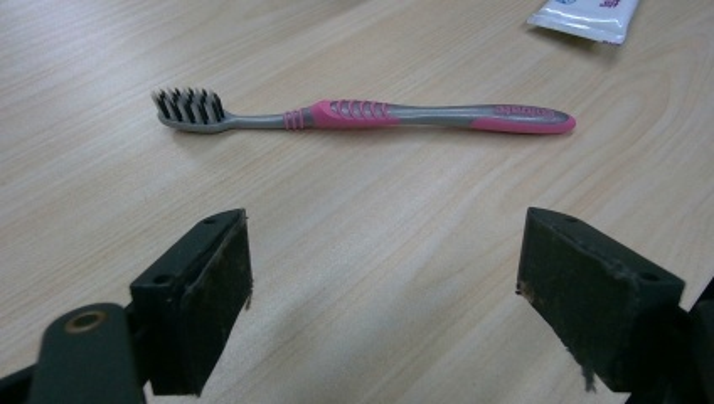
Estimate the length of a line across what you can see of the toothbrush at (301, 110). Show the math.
Physical size ~ 17.9 cm
Opposite edges: (159, 110), (564, 112)
Apparent size = sqrt((564 - 159)**2 + (112 - 110)**2) = 405 px
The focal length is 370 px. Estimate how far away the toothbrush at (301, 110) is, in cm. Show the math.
Distance from the camera = focal length * physical size / apparent size = 370 * 17.9 / 405 = 16.4 cm
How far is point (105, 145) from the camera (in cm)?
16.1
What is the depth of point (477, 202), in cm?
14.6
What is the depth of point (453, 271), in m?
0.13
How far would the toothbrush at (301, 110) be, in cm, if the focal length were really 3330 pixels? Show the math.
Distance from the camera = focal length * physical size / apparent size = 3330 * 17.9 / 405 = 147.2 cm
